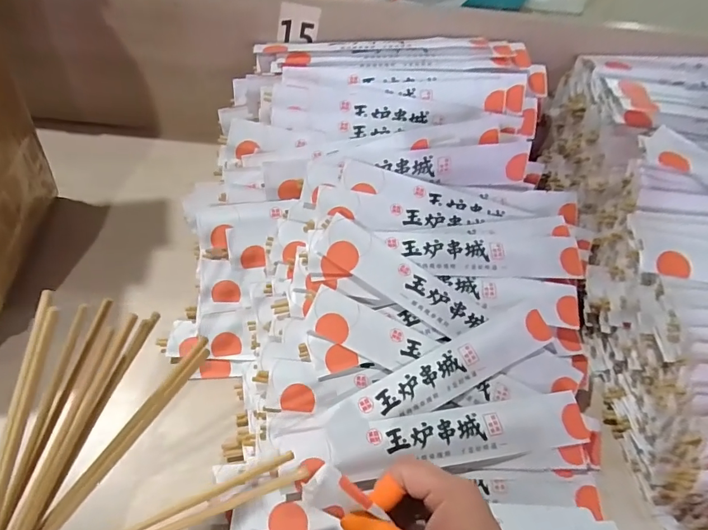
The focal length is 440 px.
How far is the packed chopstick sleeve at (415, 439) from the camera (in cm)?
38.1
